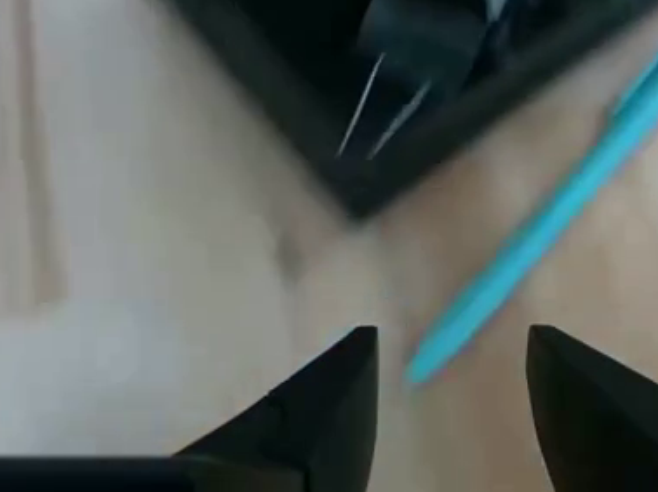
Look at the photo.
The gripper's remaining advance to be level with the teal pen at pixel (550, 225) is 4.8 cm.
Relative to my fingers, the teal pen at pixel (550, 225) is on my right.
